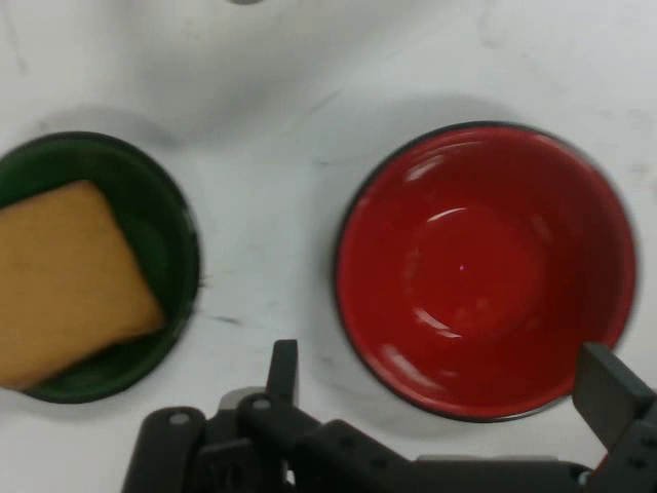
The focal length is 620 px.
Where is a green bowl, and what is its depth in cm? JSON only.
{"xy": [171, 231], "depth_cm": 37.9}
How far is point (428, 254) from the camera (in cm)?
38.3
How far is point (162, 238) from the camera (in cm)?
40.0
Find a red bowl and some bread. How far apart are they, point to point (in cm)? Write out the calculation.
Red bowl: pixel (482, 268), depth ≈ 38.0 cm
Bread: pixel (67, 276), depth ≈ 36.9 cm
Gap in the image plane ≈ 24.8 cm
Depth gap = 38.0 - 36.9 = 1.1 cm
Straight-line distance = sqrt(gap in the image plane^2 + depth gap^2) = sqrt(24.8^2 + 1.1^2) = 24.8 cm
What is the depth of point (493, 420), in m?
0.342
